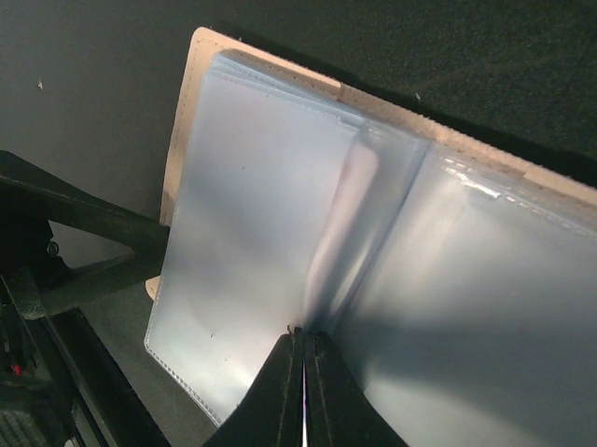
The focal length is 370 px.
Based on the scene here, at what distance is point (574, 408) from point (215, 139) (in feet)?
0.32

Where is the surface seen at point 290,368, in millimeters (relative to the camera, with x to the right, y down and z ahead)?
(-1, 29, 73)

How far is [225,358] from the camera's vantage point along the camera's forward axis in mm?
110

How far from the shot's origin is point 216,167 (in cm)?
10.4

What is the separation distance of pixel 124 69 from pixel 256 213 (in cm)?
10.6

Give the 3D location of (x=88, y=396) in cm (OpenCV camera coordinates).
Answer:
(-12.4, 10.3, 21.7)

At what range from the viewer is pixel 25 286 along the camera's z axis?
0.14m

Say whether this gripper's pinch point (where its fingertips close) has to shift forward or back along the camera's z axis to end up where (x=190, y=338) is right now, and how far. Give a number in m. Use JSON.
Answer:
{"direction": "forward", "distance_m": 0.025}

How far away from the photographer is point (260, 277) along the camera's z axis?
0.315 feet

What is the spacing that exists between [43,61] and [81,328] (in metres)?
0.17

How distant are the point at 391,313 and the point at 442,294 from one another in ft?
0.04

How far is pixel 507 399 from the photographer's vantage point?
65 millimetres

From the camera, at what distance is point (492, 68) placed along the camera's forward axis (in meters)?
0.07

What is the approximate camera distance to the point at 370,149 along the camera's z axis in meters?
0.07

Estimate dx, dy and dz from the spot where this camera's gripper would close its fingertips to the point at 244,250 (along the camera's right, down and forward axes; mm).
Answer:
(-16, -26, 4)

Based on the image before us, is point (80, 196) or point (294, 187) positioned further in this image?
point (80, 196)

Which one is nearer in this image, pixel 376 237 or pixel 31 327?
pixel 376 237

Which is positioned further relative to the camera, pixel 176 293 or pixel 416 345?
pixel 176 293

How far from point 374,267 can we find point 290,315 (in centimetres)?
2.6

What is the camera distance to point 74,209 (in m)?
0.12

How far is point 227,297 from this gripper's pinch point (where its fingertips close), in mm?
27

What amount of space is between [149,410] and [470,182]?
6.83 inches

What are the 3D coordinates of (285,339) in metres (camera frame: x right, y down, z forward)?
(-0.002, 0.027, 0.086)

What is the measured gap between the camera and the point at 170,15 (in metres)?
0.13

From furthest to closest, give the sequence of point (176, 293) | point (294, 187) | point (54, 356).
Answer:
point (54, 356)
point (176, 293)
point (294, 187)

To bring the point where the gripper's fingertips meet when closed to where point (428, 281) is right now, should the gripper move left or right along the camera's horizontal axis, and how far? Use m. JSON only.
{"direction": "right", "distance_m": 0.023}

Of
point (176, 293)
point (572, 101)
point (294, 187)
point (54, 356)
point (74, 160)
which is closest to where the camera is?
point (572, 101)
